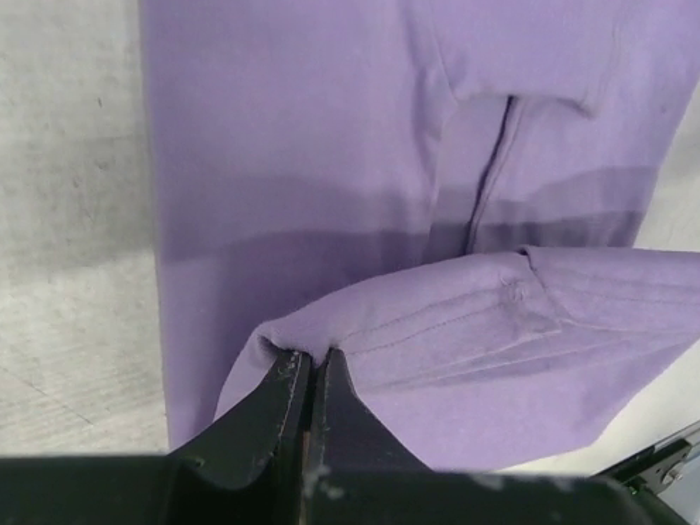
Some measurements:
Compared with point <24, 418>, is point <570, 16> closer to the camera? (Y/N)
N.

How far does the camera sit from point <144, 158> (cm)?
15.9 cm.

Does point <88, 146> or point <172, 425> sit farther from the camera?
Point <172, 425>.

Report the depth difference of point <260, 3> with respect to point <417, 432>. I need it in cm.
-10.0 cm.

